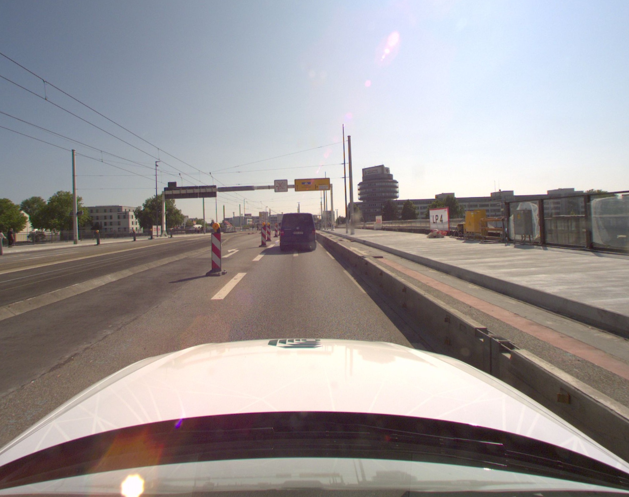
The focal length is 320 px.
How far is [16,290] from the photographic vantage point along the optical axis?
6300 millimetres

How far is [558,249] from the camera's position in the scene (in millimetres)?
11540

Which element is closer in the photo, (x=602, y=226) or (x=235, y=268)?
(x=235, y=268)

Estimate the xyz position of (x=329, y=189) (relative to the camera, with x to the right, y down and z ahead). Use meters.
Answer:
(2.25, -9.66, 52.31)

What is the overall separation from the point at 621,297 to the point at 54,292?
33.1ft

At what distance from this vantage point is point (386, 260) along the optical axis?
12.8m

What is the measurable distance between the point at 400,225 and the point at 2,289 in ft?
105

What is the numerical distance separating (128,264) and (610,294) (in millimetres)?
11751

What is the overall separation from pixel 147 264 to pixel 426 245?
12.1m

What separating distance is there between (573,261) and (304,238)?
9.76 m

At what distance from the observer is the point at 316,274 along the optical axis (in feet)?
29.5

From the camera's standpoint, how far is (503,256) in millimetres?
10617

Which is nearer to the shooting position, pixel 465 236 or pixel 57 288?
pixel 57 288

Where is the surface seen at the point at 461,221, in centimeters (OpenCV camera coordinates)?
(937, -179, 2143)

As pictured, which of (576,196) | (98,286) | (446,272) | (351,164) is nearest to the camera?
(98,286)

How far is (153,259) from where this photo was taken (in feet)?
37.0

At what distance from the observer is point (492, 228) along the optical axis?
54.7 feet

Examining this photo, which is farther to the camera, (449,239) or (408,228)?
(408,228)

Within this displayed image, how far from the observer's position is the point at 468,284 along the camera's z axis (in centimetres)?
814

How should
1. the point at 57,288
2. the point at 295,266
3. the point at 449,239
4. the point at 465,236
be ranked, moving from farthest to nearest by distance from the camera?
the point at 465,236 > the point at 449,239 > the point at 295,266 > the point at 57,288

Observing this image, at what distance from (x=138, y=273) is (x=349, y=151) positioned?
2592cm

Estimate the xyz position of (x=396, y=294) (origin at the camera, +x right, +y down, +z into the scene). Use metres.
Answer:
(1.35, 0.73, 5.60)

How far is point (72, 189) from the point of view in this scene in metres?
30.7
